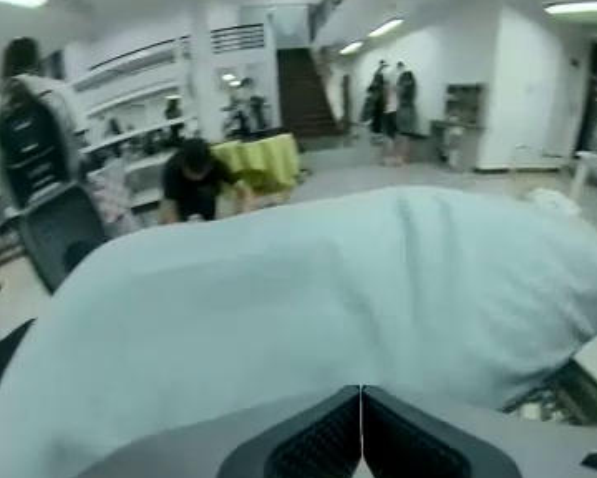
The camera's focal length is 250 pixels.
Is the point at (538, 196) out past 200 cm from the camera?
no
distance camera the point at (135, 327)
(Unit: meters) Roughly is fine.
about 0.21 m
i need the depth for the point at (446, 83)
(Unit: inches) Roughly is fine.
about 129 in
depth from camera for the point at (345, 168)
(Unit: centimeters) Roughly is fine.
about 369 cm
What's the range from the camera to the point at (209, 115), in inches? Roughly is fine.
about 130 in
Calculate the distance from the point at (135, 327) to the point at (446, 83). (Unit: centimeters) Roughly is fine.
about 474 cm
